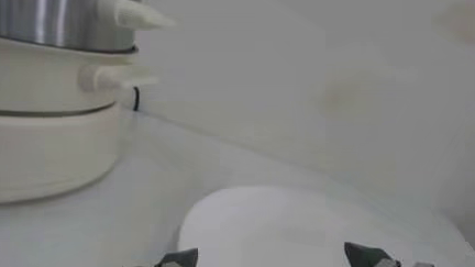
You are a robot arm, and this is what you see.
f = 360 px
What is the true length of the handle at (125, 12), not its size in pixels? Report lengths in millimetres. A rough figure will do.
67 mm
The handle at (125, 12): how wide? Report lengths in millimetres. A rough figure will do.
26 mm
